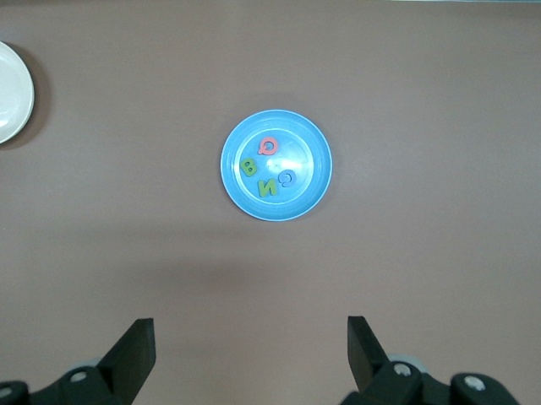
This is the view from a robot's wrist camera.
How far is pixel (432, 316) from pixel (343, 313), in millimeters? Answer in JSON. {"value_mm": 169}
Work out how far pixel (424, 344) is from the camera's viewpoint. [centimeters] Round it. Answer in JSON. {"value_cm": 62}
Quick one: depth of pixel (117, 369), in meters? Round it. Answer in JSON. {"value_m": 0.11}
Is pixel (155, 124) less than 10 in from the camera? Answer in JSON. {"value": false}
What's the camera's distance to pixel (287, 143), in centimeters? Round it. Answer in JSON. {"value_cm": 60}
